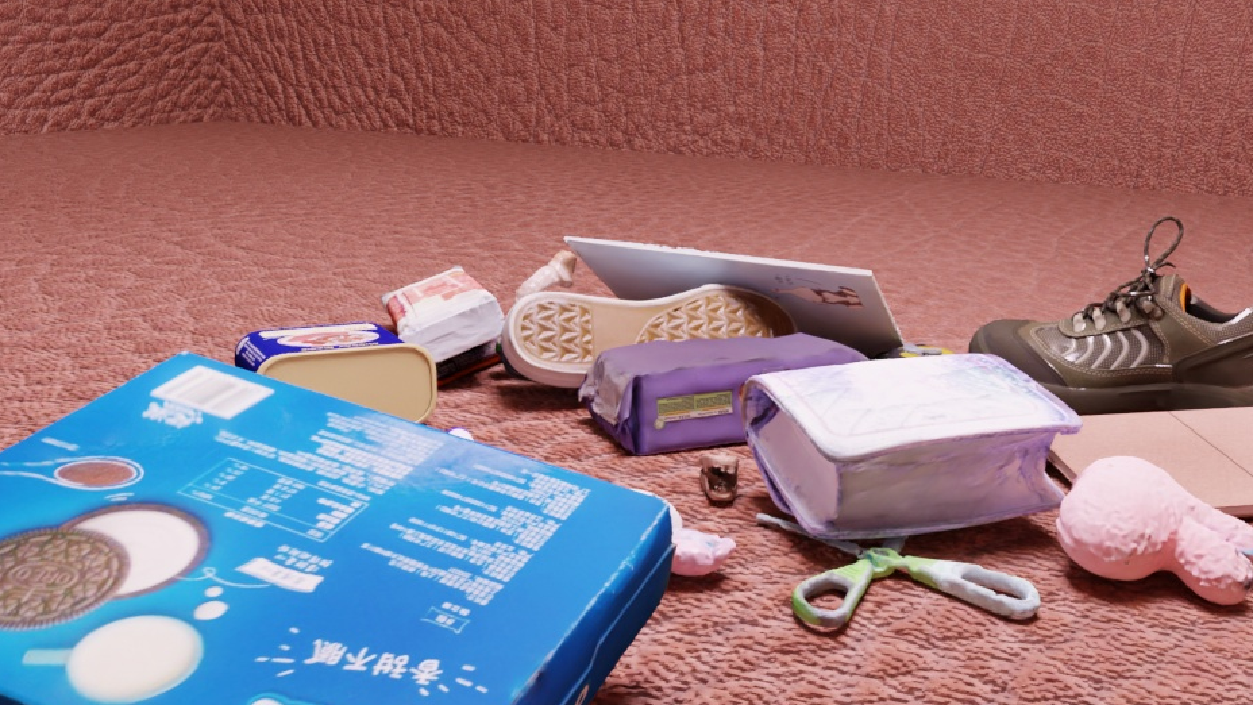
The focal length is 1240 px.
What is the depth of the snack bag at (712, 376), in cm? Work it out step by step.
Edges: (579, 395), (867, 358)
Actual size parallel to the image plane ≈ 20.0 cm
Size in pixels = √((867 - 579)² + (395 - 358)²) = 290 px
Depth = focal length × actual size / size in pixels = 1240 × 20.0 / 290 = 85.5 cm
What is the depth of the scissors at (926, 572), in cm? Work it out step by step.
Edges: (756, 515), (1040, 604)
Actual size parallel to the image plane ≈ 15.2 cm
Size in pixels = √((1040 - 756)² + (604 - 515)²) = 298 px
Depth = focal length × actual size / size in pixels = 1240 × 15.2 / 298 = 63.2 cm
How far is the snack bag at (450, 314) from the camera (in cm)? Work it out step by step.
Edges: (397, 334), (494, 296)
Actual size parallel to the image plane ≈ 8.4 cm
Size in pixels = √((494 - 397)² + (334 - 296)²) = 104 px
Depth = focal length × actual size / size in pixels = 1240 × 8.4 / 104 = 100.2 cm
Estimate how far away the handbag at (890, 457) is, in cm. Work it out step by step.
Edges: (748, 445), (1081, 419)
Actual size parallel to the image plane ≈ 18.7 cm
Size in pixels = √((1081 - 748)² + (445 - 419)²) = 334 px
Depth = focal length × actual size / size in pixels = 1240 × 18.7 / 334 = 69.4 cm
